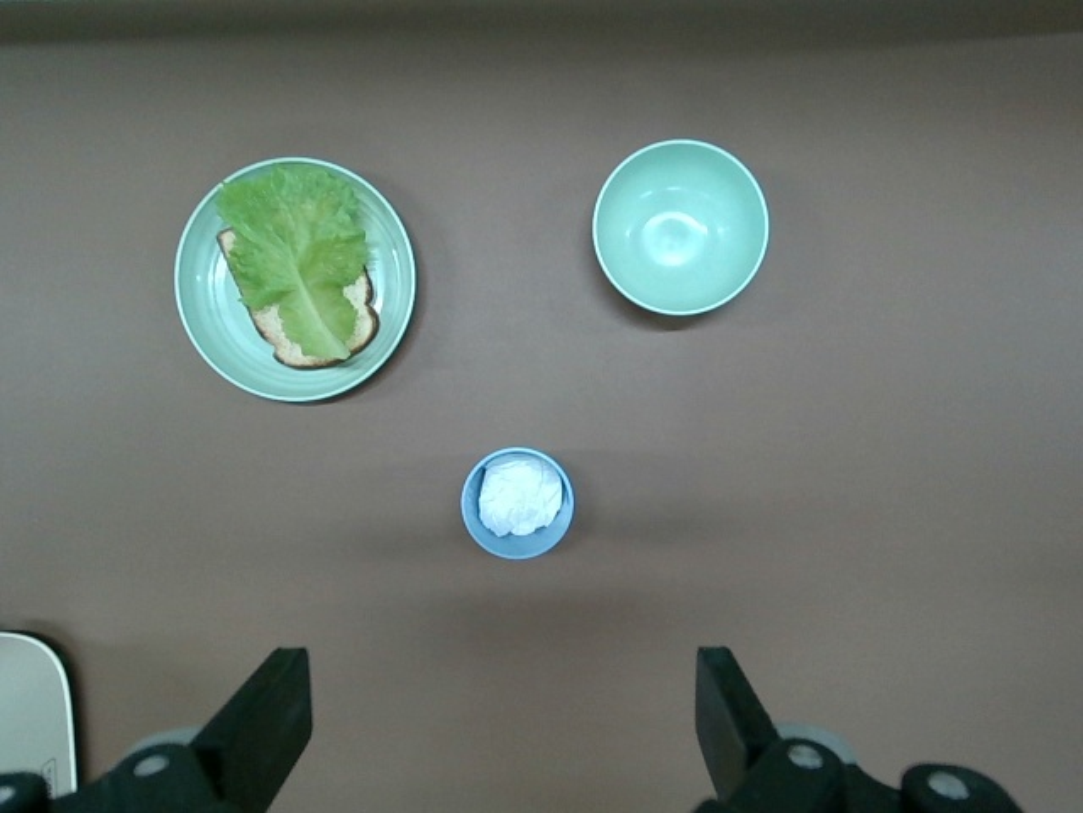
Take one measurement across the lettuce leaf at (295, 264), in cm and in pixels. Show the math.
True size ≈ 11.3 cm
Edge pixels: (233, 277), (366, 250)
Size in the image = sqrt((366 - 233)^2 + (277 - 250)^2) = 136 px
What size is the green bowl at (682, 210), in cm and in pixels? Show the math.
True size ≈ 13.4 cm
Edge pixels: (680, 139), (680, 314)
Size in the image = 314 - 139 = 175 px
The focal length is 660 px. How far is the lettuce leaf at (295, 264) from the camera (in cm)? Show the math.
Depth = focal length * true size / size in the image = 660 * 11.3 / 136 = 54.8 cm
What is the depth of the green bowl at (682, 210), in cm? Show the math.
Depth = focal length * true size / size in the image = 660 * 13.4 / 175 = 50.5 cm
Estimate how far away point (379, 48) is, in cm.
55.2
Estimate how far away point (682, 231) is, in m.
0.543
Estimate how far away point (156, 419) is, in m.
0.567
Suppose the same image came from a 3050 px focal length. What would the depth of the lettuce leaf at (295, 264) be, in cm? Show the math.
Depth = focal length * true size / size in the image = 3050 * 11.3 / 136 = 253.4 cm
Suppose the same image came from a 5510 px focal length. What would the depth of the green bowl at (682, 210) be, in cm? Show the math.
Depth = focal length * true size / size in the image = 5510 * 13.4 / 175 = 421.9 cm
